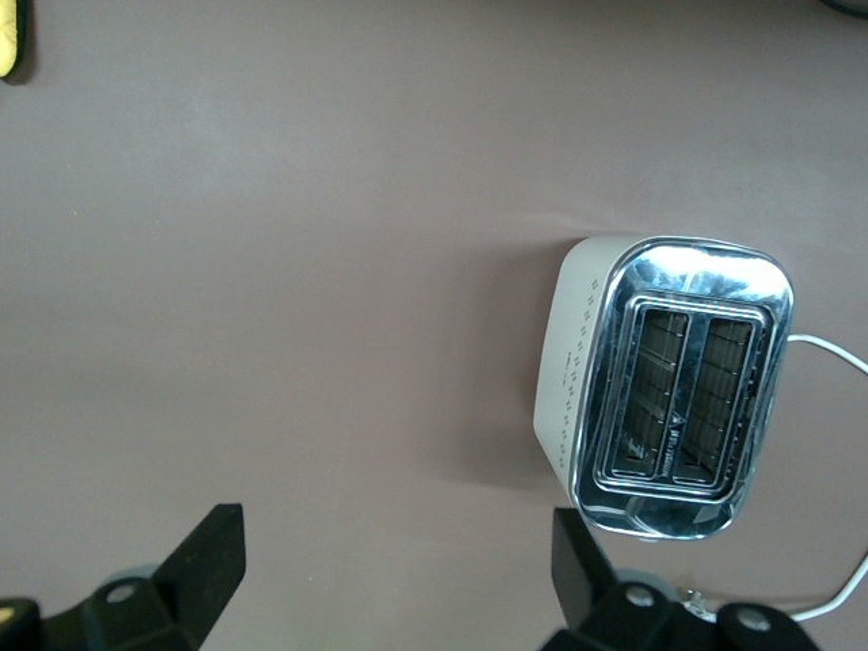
**Question:** Which way should I jog the tool to line it up with the toaster at (x=677, y=387), left or right?
**Answer:** right

**Question:** Estimate how far from the lens the toaster at (x=677, y=387) is.
**Answer:** roughly 41.7 cm

